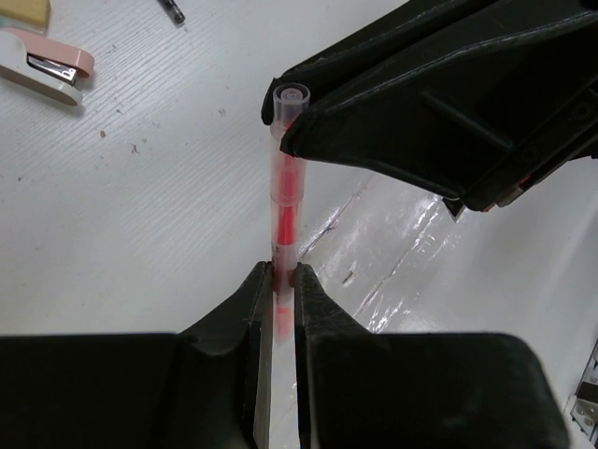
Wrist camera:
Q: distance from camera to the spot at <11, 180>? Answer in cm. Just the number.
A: 27.7
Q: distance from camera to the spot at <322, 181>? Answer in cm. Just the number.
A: 40.0
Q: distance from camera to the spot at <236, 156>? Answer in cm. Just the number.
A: 35.9
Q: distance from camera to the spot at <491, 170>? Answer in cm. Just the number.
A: 12.6
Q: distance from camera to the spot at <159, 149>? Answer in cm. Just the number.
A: 32.7
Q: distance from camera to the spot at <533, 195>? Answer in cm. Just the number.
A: 56.4
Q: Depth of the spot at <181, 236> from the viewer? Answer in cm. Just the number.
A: 33.1
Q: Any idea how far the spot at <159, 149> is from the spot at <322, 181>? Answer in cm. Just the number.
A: 16.9
